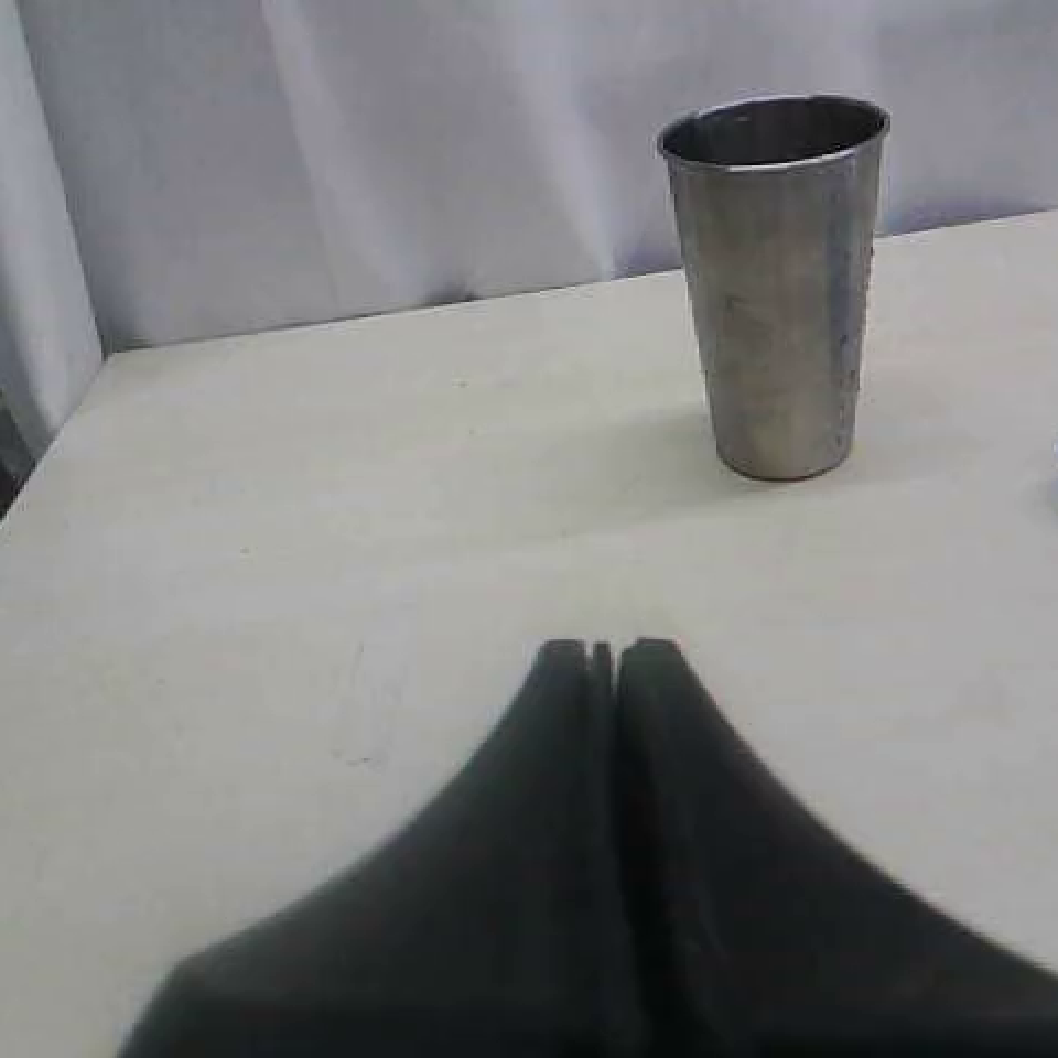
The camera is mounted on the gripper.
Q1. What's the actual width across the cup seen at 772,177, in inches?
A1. Roughly 2.8 in

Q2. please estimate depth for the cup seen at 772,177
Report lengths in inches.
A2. Roughly 15.0 in

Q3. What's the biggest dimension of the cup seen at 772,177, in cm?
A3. Roughly 15.5 cm

